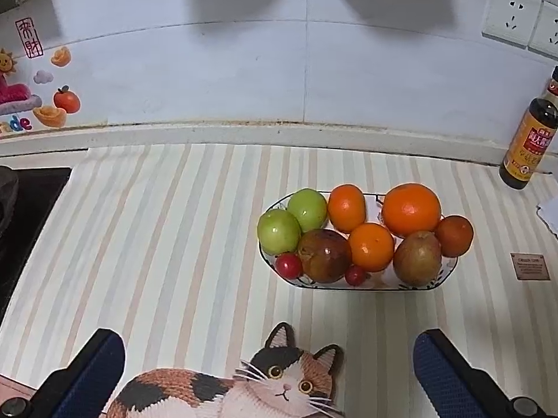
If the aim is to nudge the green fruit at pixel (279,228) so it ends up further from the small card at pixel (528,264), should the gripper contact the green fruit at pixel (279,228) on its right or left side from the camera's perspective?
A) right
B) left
A
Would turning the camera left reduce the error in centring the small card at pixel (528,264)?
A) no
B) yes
A
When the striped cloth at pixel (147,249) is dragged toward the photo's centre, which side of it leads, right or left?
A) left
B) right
B
